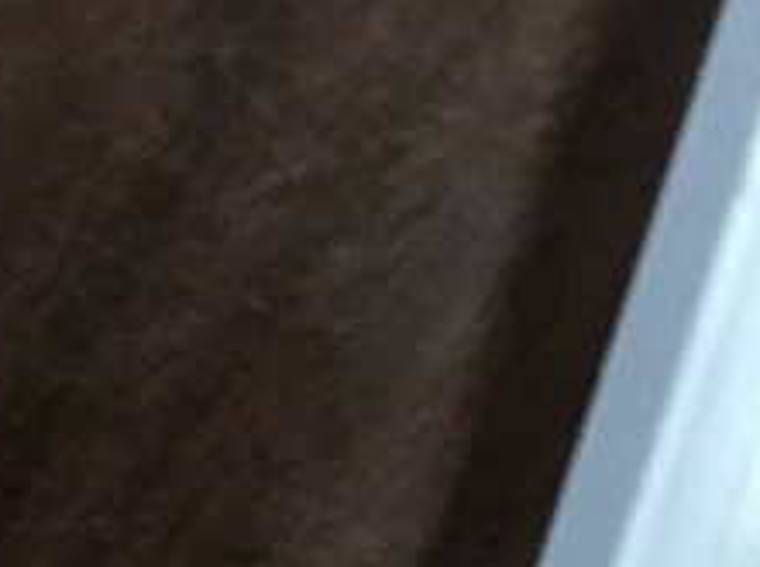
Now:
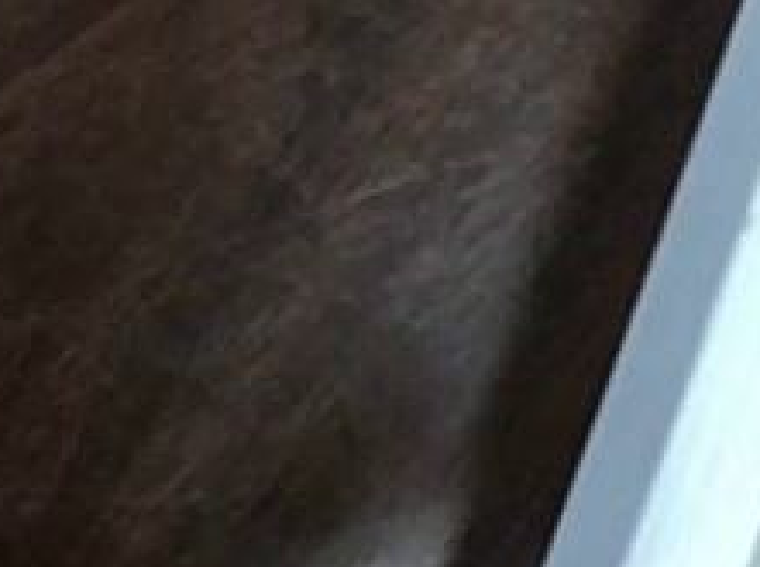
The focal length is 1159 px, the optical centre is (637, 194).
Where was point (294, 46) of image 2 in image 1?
[180, 23]
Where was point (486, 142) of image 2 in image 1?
[408, 118]
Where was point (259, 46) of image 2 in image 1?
[142, 26]
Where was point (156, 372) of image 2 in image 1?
[48, 389]
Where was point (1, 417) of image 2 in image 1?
out of view
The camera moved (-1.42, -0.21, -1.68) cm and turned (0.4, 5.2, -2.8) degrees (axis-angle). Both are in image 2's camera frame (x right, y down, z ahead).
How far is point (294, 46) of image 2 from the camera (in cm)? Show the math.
In image 1: (180, 23)
Lens distortion: too large to triangulate
Estimated depth ≈ 10.7 cm
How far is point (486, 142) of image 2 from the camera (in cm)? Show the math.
In image 1: (408, 118)
Lens distortion: small
Corrected for the turn = (408, 118) rotated by (-0.4, -5.2, 2.8) degrees = (300, 111)
Disparity in x = 300 − 486 = -186 px
Pixels from centre = 300 − 637 = -337 px
Depth = (focal length × move right − pixels from centre × move ahead) / disparity = (1159 × (-1.42) − (-337) × (-1.68)) / (-186) = (-1645.78 − 566.16) / (-186) = -2211.94 / (-186) = 11.9 cm
